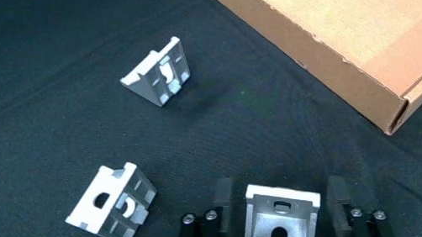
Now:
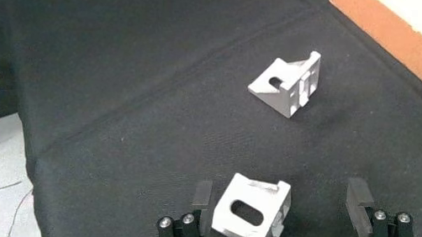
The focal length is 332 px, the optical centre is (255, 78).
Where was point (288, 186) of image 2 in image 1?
[134, 166]
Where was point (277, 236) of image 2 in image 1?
[141, 222]
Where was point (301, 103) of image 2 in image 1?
[172, 91]
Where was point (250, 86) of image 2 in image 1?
[122, 80]
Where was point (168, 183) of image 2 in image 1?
[31, 188]
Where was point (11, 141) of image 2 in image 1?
out of view
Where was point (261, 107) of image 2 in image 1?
[134, 99]
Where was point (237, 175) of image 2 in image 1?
[102, 167]
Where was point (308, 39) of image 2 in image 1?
[186, 30]
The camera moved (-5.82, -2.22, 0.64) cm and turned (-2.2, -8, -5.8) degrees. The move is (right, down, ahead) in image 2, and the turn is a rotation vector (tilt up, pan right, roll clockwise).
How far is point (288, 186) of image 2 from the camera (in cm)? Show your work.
In image 1: (134, 166)
Lens distortion: small
Corrected for the turn = (134, 166) rotated by (2.2, 8, 5.8) degrees = (178, 139)
Disparity in x = 178 - 288 = -110 px
Pixels from centre = 178 - 255 = -77 px
Depth = (focal length * move right - pixels from centre * move ahead) / disparity = (332 * (-5.82) - (-77) * 0.64) / (-110) = (-1932.24 - (-49.28)) / (-110) = -1882.96 / (-110) = 17.1 cm
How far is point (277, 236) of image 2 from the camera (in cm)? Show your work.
In image 1: (141, 222)
Lens distortion: small
Corrected for the turn = (141, 222) rotated by (2.2, 8, 5.8) degrees = (180, 193)
Disparity in x = 180 - 277 = -97 px
Pixels from centre = 180 - 255 = -75 px
Depth = (focal length * move right - pixels from centre * move ahead) / disparity = (332 * (-5.82) - (-75) * 0.64) / (-97) = (-1932.24 - (-48)) / (-97) = -1884.24 / (-97) = 19.4 cm
